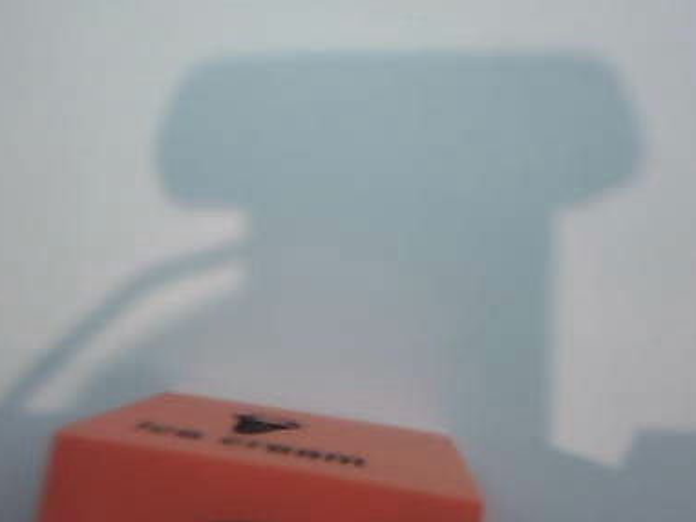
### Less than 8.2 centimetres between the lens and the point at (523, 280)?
no

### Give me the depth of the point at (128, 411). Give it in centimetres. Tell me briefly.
That's 11.7 centimetres.

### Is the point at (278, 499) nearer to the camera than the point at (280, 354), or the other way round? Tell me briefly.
Should be the point at (278, 499).

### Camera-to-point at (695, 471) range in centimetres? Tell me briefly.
Maybe 14.2 centimetres.

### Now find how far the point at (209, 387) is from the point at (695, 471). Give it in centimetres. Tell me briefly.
About 8.4 centimetres.

